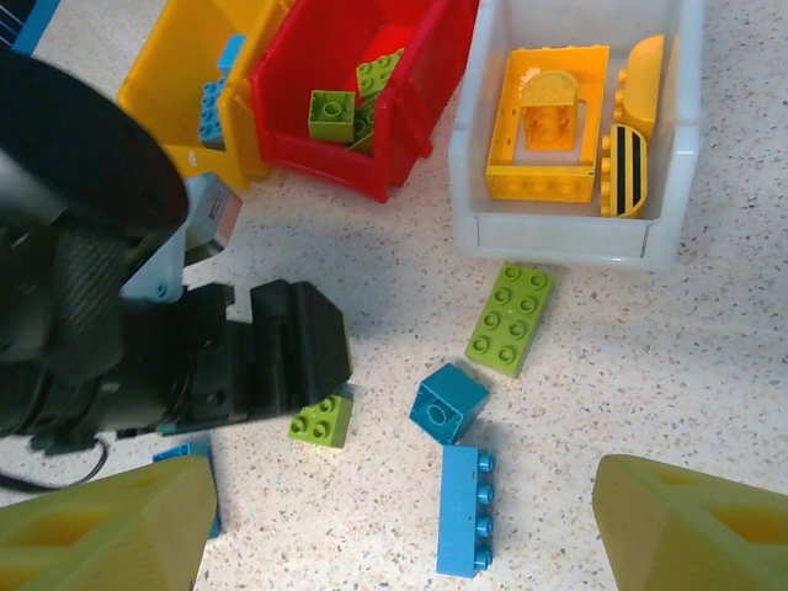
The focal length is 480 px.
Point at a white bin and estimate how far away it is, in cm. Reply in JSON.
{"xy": [515, 230], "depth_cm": 27.8}
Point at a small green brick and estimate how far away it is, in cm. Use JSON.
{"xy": [505, 331], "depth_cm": 28.3}
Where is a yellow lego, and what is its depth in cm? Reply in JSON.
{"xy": [638, 79], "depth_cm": 29.0}
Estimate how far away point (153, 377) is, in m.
0.190
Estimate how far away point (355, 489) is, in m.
0.301
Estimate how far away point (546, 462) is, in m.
0.271
